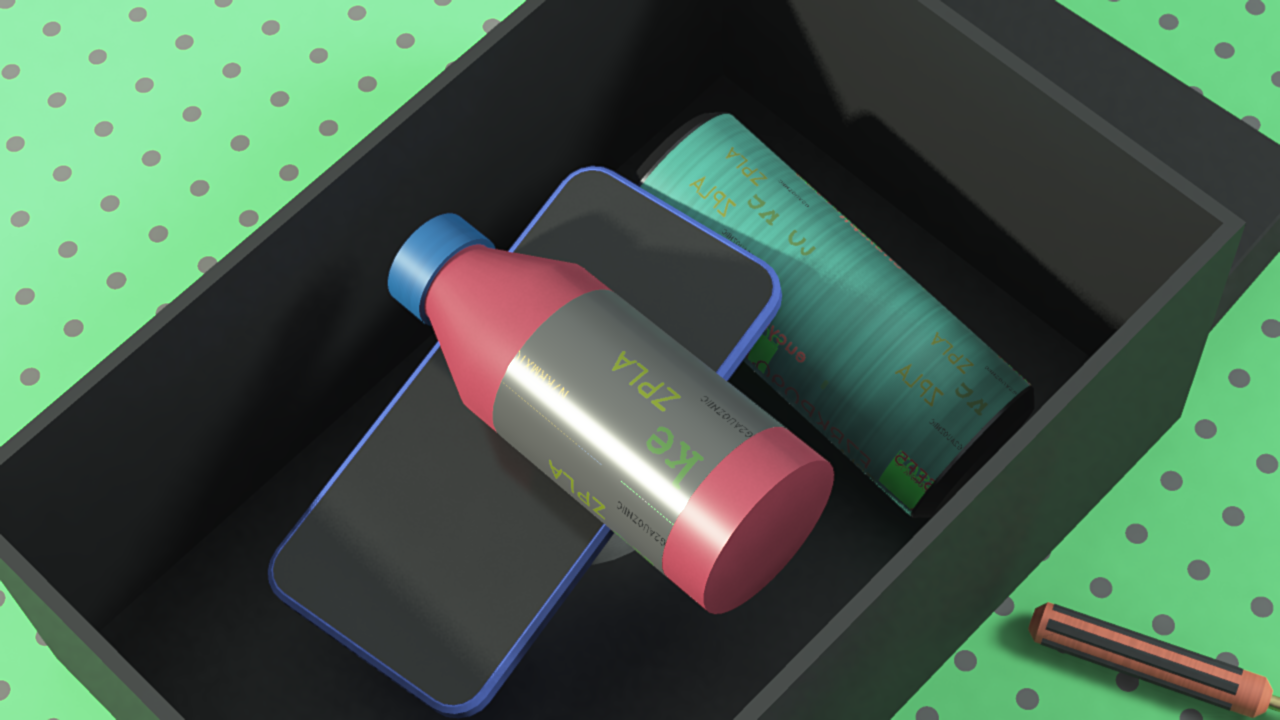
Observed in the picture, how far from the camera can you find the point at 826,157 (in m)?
0.83

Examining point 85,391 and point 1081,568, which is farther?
point 1081,568

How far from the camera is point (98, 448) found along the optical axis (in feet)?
2.26

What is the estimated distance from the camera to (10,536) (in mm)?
682

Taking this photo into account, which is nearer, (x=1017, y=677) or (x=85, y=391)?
(x=85, y=391)

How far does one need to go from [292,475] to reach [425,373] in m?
0.09

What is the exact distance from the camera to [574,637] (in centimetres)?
74.9

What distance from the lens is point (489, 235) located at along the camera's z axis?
30.98 inches

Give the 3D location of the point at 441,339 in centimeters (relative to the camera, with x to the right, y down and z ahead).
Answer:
(-5.5, -0.6, 68.3)

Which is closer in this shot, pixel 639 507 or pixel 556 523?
pixel 639 507

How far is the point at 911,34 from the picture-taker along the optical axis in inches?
28.65

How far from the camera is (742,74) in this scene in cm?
83.2

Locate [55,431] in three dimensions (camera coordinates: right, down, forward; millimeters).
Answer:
(-159, 19, 665)

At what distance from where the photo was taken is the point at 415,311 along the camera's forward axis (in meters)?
0.69

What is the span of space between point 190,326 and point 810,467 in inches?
7.06

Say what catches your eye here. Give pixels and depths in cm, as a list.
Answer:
- bottle (616, 412): 64.5 cm
- phone (468, 510): 69.7 cm

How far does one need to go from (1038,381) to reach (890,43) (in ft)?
0.40

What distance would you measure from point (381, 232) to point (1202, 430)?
0.872 feet
